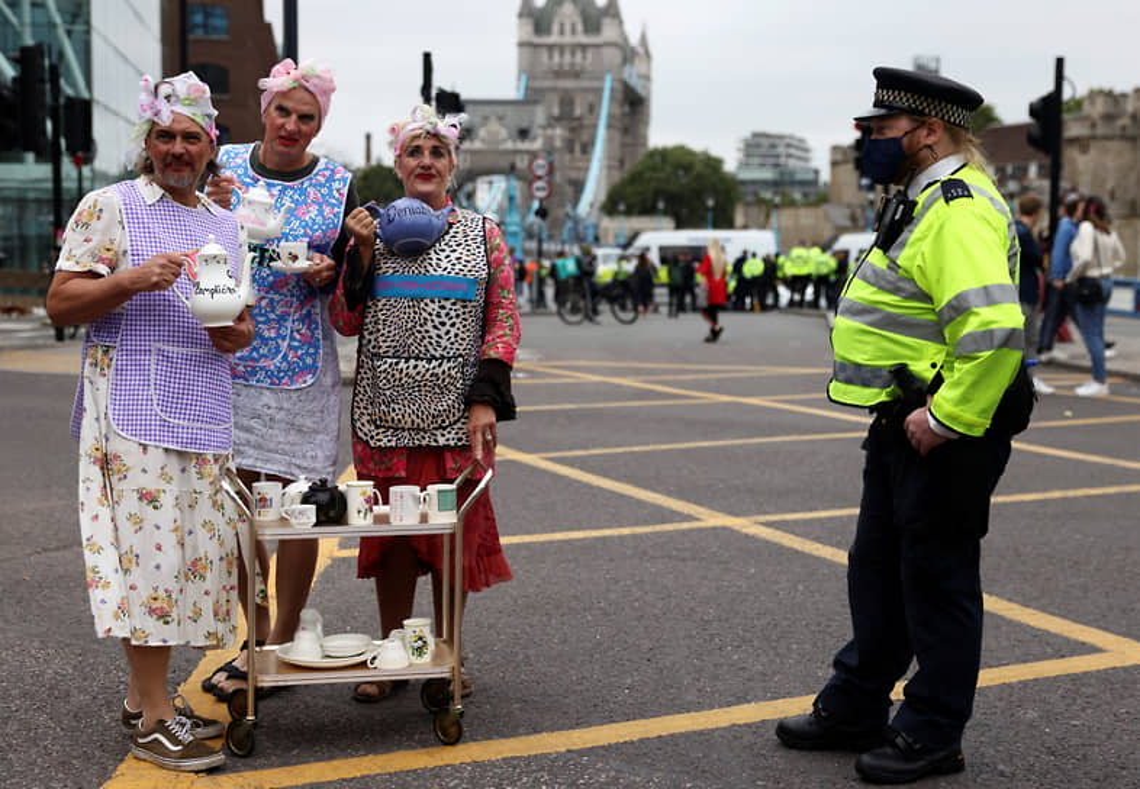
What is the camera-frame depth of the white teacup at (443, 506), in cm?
387.3
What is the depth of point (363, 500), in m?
3.814
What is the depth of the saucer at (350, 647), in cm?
396.5
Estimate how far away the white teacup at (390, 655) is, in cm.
391.4
